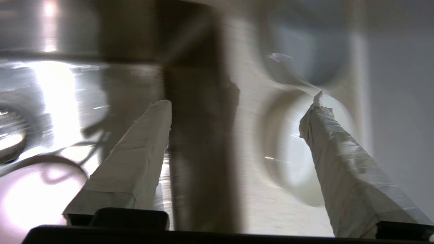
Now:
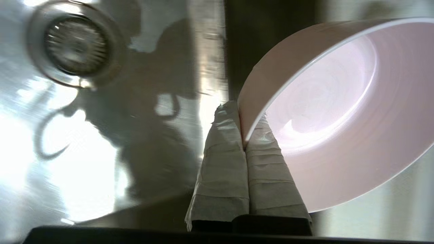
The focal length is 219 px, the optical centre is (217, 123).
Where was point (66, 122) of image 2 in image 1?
out of view
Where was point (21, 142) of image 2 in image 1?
out of view
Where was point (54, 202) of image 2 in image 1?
out of view
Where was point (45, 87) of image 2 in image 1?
out of view
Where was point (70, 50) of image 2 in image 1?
out of view
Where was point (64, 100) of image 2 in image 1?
out of view
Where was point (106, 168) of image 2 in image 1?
out of view
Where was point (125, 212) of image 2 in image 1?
out of view
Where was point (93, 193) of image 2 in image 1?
out of view
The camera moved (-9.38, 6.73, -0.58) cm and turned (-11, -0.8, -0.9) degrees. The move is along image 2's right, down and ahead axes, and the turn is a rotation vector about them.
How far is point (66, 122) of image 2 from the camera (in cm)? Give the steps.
In image 1: out of view, so can't triangulate
Depth ≈ 33.0 cm
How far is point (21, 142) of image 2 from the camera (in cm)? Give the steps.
In image 1: out of view, so can't triangulate
Depth ≈ 30.4 cm
